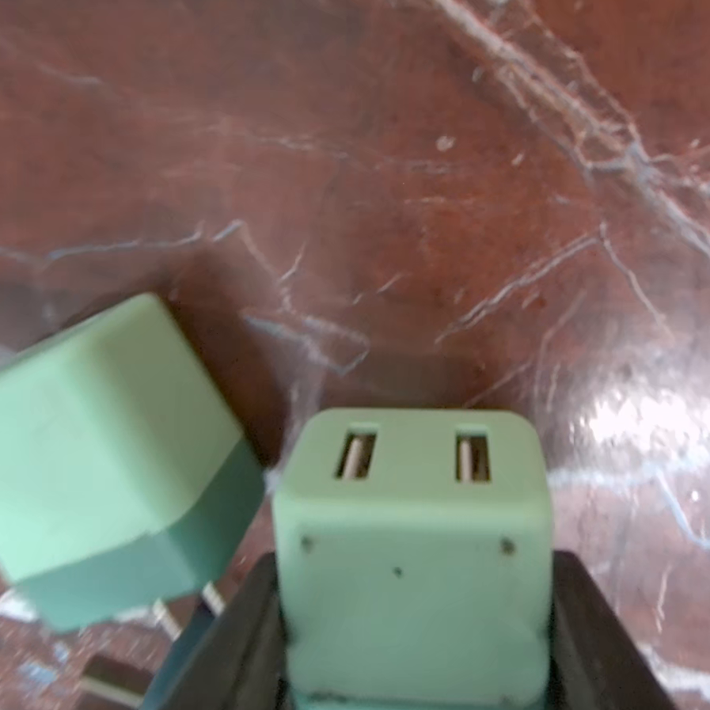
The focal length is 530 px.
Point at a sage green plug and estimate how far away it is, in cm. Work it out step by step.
Location: (92, 465)
Edge pixels: (23, 352), (176, 595)
Size in pixels = sqrt((176 - 23)^2 + (595 - 352)^2) = 287 px
Actual size ≈ 4.6 cm
Distance from the camera = focal length * actual size / size in pixels = 530 * 4.6 / 287 = 8.5 cm
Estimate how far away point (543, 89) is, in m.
0.083
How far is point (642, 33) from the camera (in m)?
0.079
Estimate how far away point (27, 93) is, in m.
0.092
